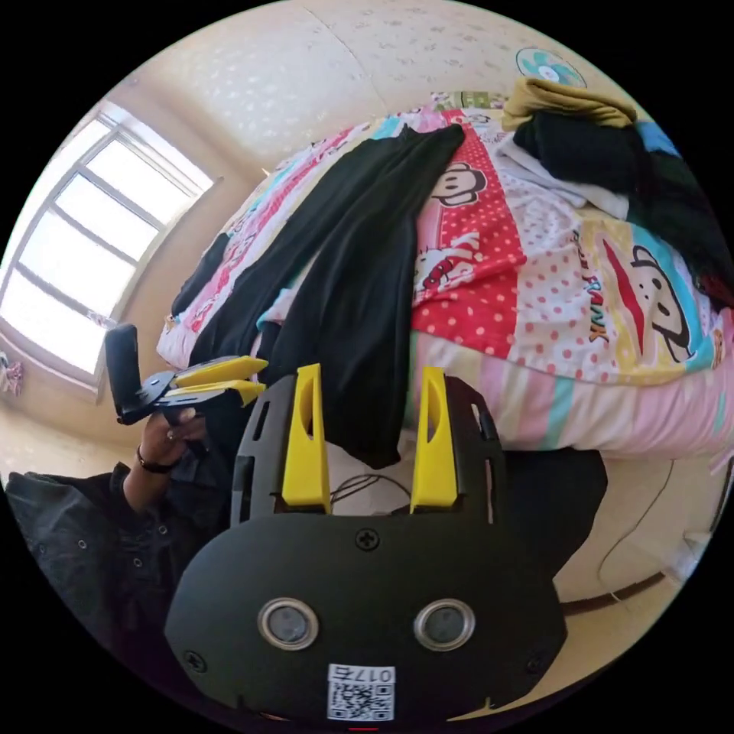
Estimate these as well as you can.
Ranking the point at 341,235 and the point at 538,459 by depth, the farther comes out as the point at 341,235.
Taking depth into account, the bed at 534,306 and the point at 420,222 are 20.8 centimeters apart.
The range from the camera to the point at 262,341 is 29.8 centimeters.
